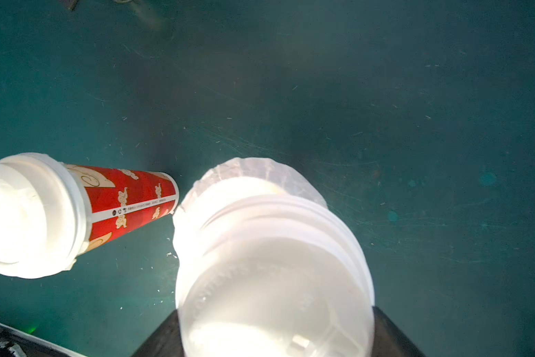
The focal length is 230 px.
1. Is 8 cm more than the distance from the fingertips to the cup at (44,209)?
No
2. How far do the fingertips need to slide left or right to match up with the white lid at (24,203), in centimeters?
17.6 cm left
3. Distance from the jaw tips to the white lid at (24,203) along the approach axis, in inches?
3.1 in
